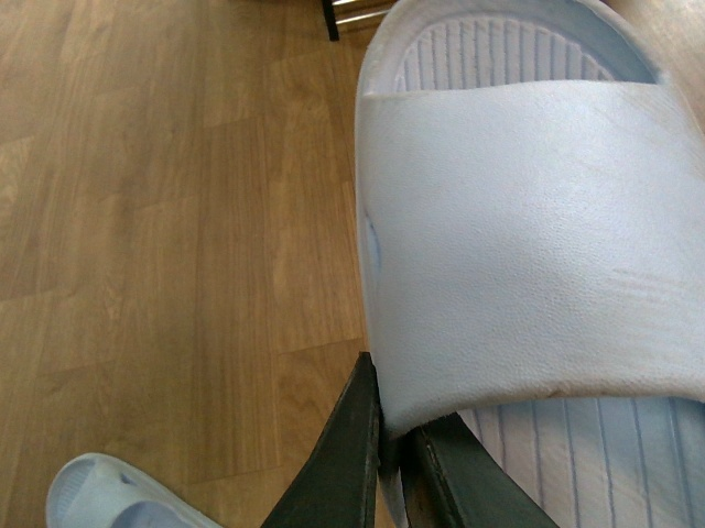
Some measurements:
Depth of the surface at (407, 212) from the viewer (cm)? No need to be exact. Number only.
8
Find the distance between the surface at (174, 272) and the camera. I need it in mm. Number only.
588
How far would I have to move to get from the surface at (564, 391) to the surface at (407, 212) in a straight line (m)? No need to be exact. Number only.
0.04
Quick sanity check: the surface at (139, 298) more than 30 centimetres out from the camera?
Yes
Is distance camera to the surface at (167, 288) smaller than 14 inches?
No
